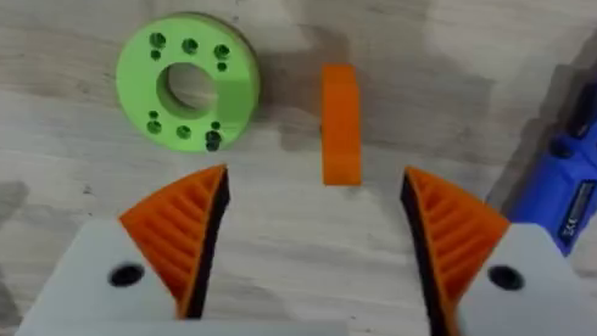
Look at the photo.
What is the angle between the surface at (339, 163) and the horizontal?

32°

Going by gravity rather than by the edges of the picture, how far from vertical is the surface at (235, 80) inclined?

88°

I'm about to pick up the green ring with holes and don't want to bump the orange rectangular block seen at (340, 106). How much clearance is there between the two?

39 mm

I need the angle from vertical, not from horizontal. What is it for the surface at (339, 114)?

33°

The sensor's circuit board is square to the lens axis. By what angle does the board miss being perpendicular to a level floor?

61°

